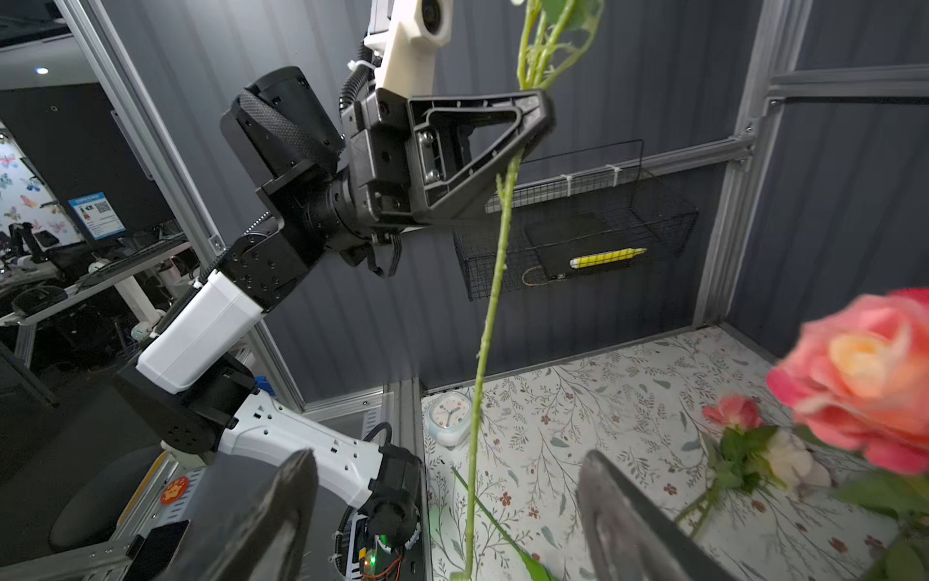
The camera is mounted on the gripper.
Q: For my lab report, what is the width of the clock?
A: 9.2 centimetres.
Q: How far off is the pink rose seen at column 737, row 412 from the clock seen at column 450, row 410?
A: 48.4 centimetres.
Q: camera to the clock distance pls
A: 65.4 centimetres.
